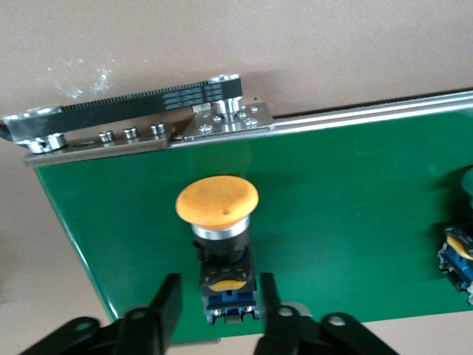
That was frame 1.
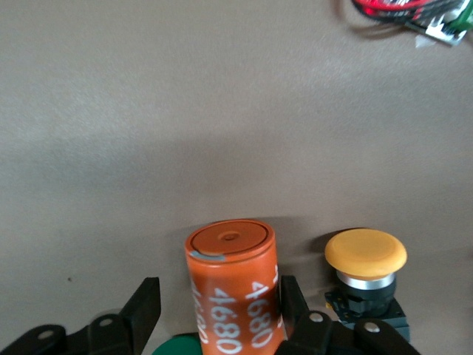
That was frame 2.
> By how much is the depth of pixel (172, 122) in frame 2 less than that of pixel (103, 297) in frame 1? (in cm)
4.3 cm.
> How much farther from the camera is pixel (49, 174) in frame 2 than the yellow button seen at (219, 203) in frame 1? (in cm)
2.3 cm.
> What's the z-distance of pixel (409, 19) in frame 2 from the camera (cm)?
Roughly 13.2 cm.
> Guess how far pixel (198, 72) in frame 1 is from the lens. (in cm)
Roughly 19.6 cm.
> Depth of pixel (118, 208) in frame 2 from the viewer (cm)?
Roughly 16.5 cm.
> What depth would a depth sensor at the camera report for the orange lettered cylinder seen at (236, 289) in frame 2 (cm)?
Roughly 12.7 cm.
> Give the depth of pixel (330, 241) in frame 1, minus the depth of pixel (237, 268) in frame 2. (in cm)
4.5 cm.
